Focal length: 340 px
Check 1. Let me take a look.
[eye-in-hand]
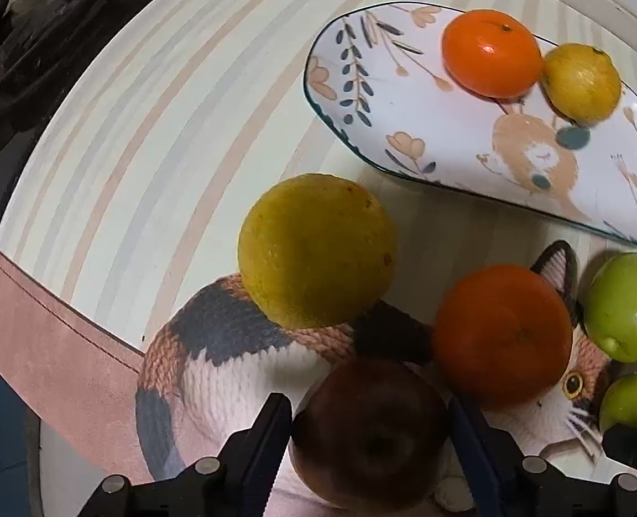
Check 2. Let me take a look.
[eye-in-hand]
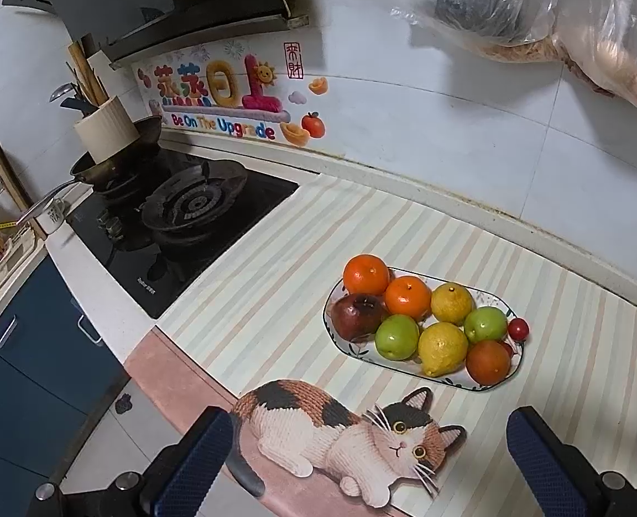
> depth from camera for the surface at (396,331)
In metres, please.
About 0.391 m.
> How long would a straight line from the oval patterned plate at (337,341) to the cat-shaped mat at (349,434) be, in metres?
About 0.121 m.
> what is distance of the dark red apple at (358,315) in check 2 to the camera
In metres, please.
About 0.405 m.
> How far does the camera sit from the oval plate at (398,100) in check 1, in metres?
About 0.182 m.
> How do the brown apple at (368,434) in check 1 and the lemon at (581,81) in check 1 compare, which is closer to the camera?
The brown apple.
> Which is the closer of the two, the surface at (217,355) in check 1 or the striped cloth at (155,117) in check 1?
The surface at (217,355) in check 1.
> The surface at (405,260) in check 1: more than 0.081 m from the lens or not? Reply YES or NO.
YES.
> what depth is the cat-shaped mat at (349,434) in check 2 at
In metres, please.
About 0.364 m.
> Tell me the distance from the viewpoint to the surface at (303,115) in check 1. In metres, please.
About 0.193 m.
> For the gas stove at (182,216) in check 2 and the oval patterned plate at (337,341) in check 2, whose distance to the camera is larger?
The gas stove.
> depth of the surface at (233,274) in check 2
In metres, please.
About 0.575 m.
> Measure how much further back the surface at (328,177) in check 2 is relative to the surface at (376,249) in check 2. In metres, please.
About 0.167 m.
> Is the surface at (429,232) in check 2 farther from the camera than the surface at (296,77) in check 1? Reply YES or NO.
YES.
